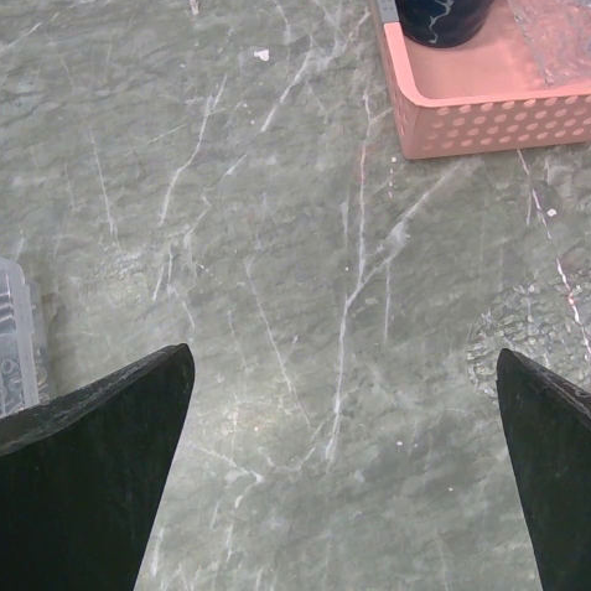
How far must I translate sideways so my jaws align with the dark blue mug at pixel (444, 20)? [cm] A rough figure will do. Answer: 6 centimetres to the right
what's the forward distance to the pink basket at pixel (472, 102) from the fingertips along the tool axis
[cm] A rough figure will do. Answer: 23 centimetres
Along the gripper's pointing direction, how far is the fingertip plane from the dark blue mug at pixel (444, 20)? [cm] A rough figure will do. Answer: 35 centimetres
Say whether the pink basket is left of the gripper. Yes or no? Answer: no
